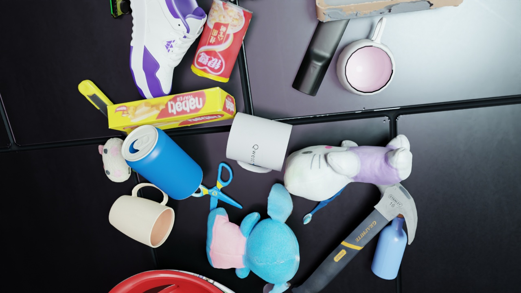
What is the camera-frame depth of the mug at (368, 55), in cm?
58.6
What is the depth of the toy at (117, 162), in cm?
72.1
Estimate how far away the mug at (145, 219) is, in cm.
73.3
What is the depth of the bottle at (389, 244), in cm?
68.8
